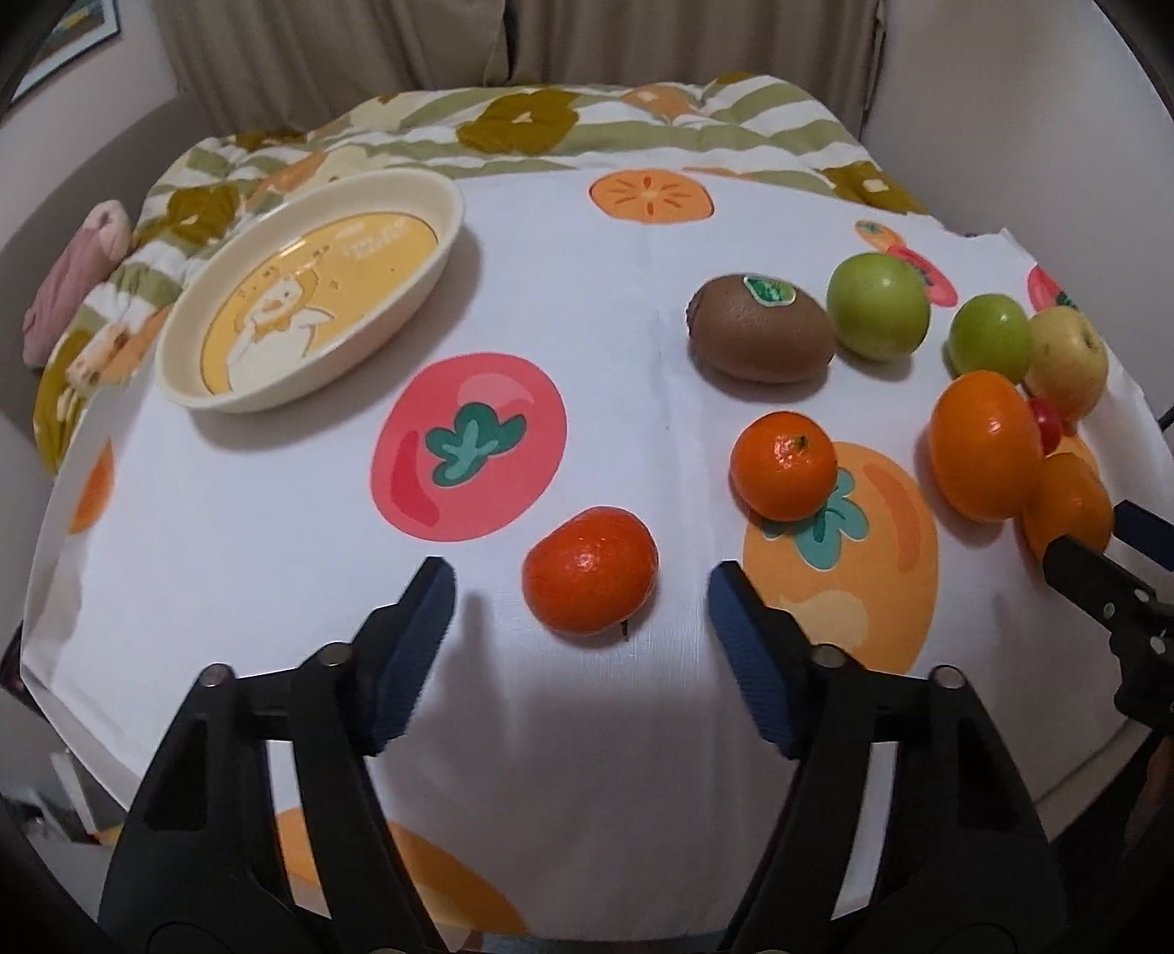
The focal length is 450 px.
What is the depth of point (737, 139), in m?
0.617
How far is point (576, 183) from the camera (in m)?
0.272
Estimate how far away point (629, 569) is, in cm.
11.4
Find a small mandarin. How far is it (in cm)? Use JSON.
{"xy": [589, 571], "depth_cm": 11.1}
